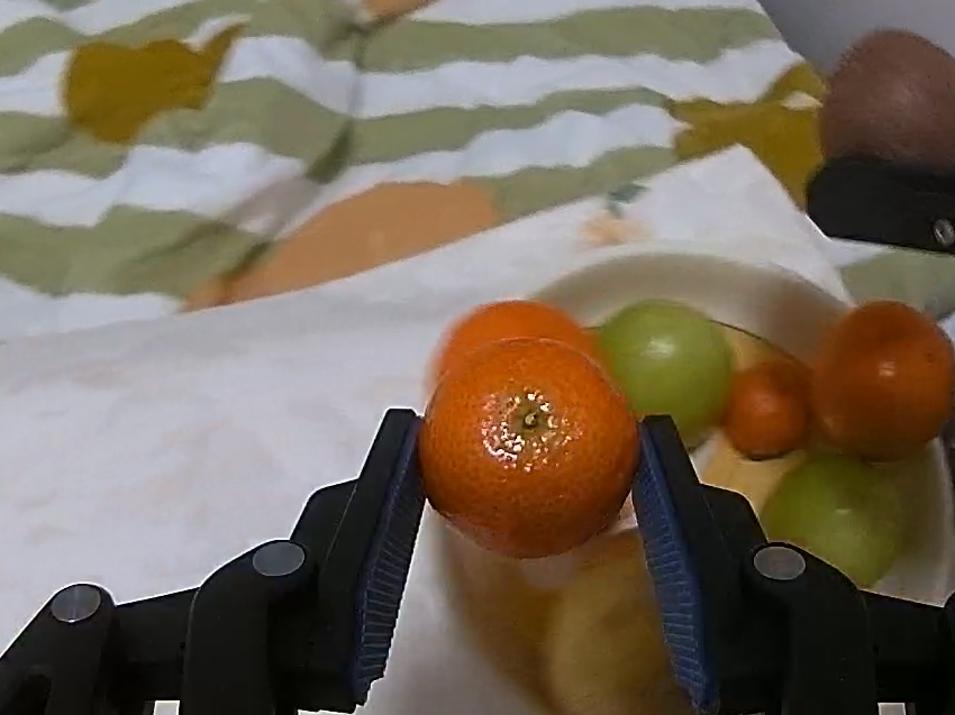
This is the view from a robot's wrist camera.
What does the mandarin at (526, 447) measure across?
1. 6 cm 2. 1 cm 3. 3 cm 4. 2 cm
3

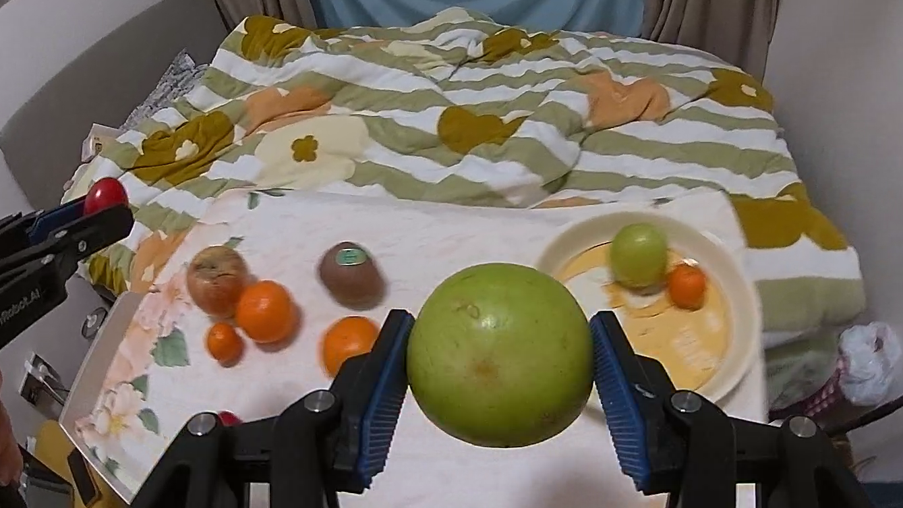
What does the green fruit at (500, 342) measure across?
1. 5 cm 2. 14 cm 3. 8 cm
1

